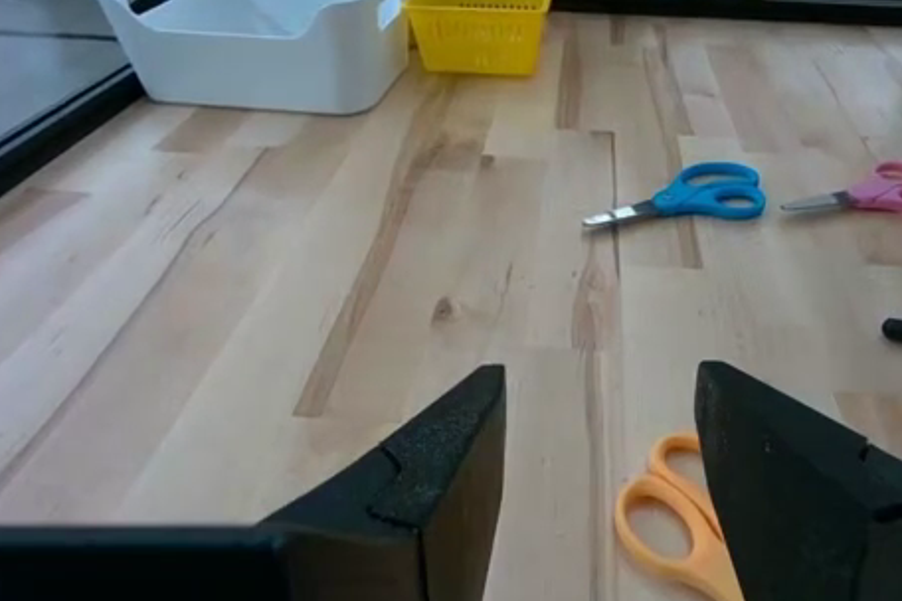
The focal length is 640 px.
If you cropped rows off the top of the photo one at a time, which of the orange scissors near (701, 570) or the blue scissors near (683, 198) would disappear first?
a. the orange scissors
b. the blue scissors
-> b. the blue scissors
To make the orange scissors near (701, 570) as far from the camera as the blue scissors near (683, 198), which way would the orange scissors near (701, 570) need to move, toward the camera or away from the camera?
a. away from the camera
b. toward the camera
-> a. away from the camera
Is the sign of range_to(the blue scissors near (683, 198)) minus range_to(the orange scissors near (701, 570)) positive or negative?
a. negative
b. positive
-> b. positive
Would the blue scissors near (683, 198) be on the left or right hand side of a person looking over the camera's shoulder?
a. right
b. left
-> a. right
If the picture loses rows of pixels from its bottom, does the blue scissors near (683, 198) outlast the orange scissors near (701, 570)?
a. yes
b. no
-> a. yes
